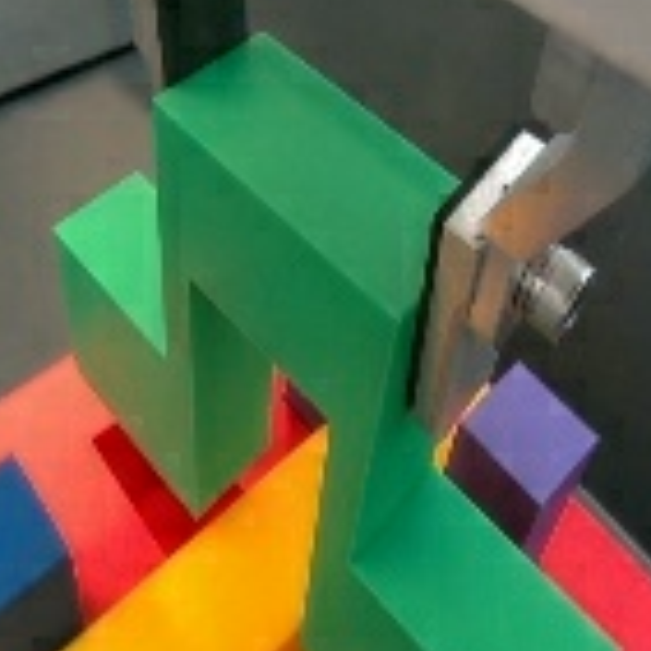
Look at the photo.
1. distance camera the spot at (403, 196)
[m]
Approximately 0.127 meters.
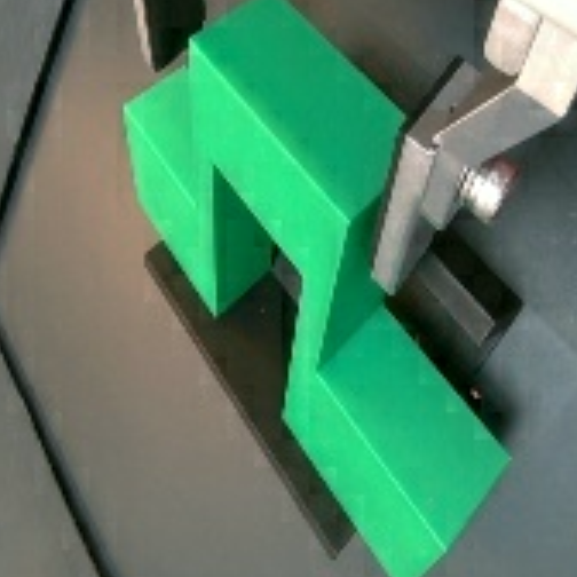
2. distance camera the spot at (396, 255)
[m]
Approximately 0.120 meters.
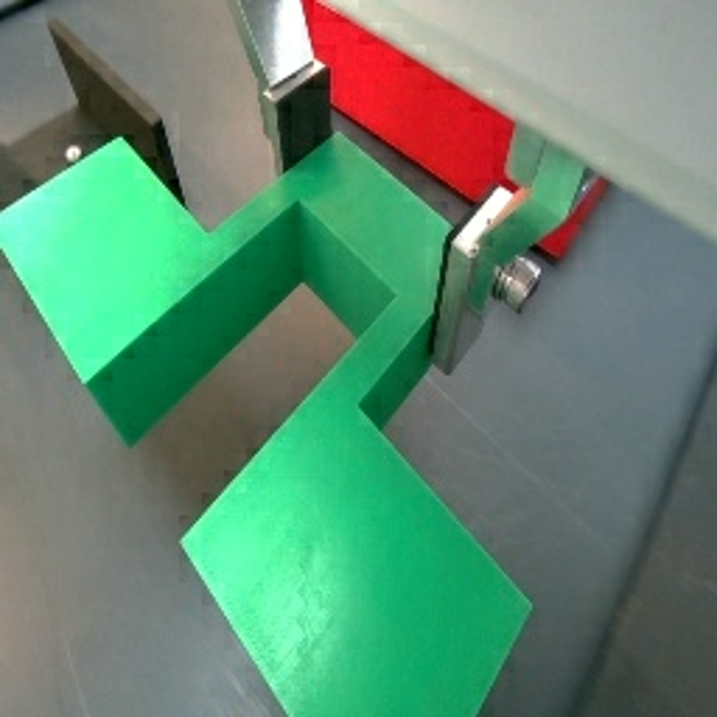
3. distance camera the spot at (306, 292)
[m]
Approximately 0.244 meters.
